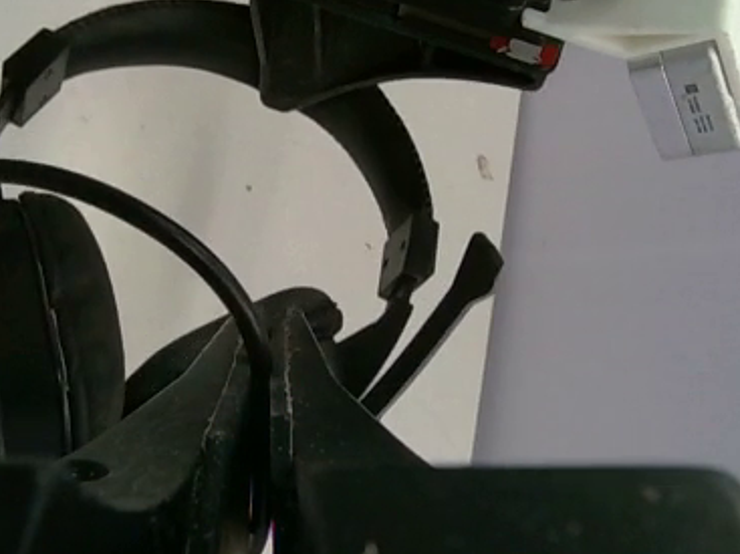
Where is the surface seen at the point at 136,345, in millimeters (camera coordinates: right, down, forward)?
(-157, 46, 519)

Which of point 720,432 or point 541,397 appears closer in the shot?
point 720,432

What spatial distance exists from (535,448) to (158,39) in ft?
2.01

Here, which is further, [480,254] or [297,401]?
[480,254]

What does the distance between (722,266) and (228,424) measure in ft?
2.37

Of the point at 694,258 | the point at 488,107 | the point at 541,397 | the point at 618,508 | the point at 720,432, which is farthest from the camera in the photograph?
the point at 488,107

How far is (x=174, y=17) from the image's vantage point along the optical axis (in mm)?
284

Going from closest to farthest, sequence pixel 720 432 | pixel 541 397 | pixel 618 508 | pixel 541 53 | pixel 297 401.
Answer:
pixel 618 508, pixel 297 401, pixel 541 53, pixel 720 432, pixel 541 397

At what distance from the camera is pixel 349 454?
8.2 cm

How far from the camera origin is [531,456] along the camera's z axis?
31.10 inches

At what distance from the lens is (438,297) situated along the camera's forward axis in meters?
0.78

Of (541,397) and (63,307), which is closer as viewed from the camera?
(63,307)

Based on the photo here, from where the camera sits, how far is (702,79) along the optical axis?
22.3 centimetres

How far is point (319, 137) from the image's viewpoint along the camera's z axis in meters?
0.67

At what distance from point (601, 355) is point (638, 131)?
0.784 ft

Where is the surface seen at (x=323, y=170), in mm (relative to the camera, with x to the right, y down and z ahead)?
(-41, -92, 672)

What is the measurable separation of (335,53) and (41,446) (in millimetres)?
162

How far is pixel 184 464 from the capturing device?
76 mm

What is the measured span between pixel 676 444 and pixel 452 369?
0.683ft

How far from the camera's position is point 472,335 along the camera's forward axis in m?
0.83

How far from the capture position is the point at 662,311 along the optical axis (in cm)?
75.7

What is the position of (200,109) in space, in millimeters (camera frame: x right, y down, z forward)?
(-126, -124, 574)

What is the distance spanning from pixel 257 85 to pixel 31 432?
0.17 m
